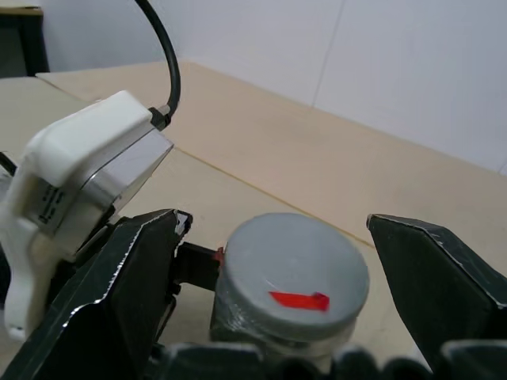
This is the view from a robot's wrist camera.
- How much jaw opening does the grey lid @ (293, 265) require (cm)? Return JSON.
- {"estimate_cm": 5.0}
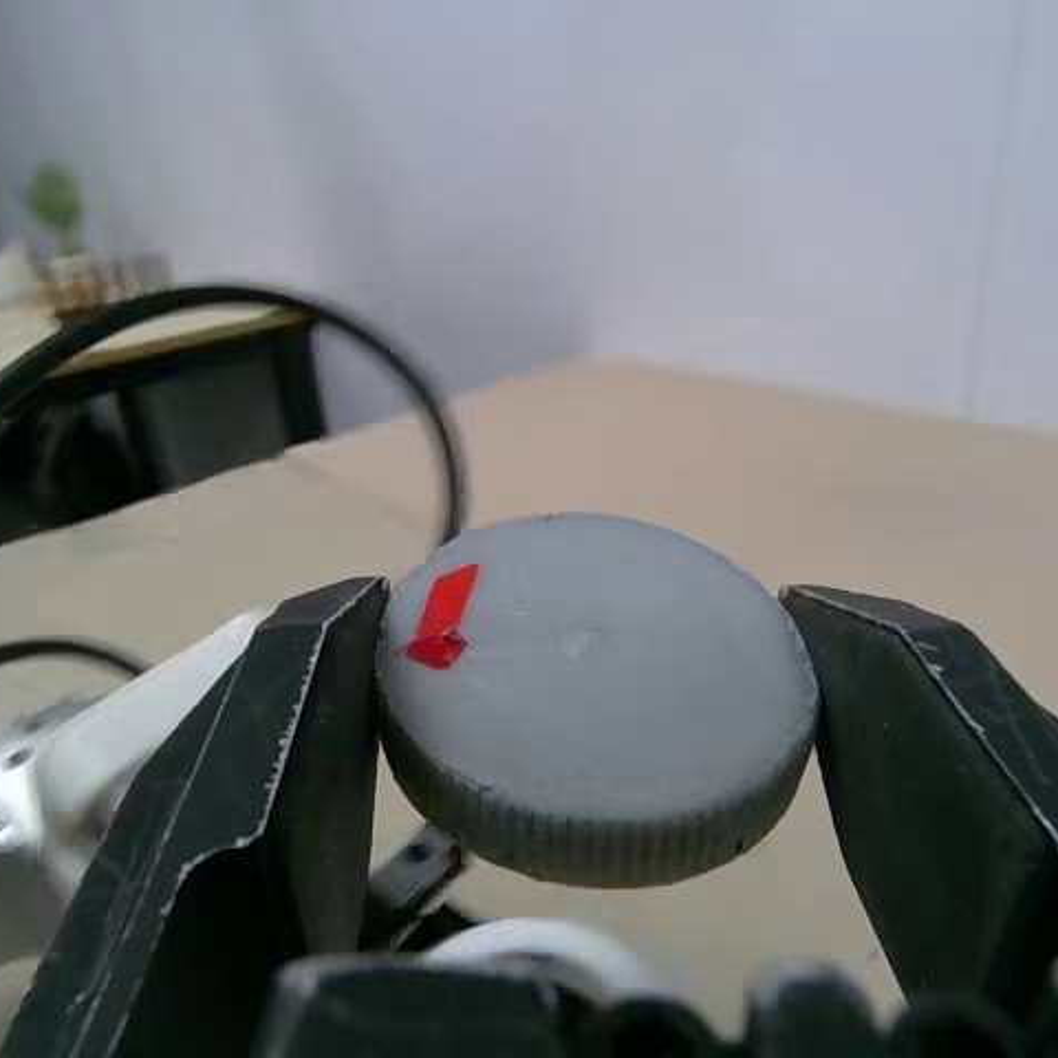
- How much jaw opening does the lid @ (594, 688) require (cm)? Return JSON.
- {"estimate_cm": 4.5}
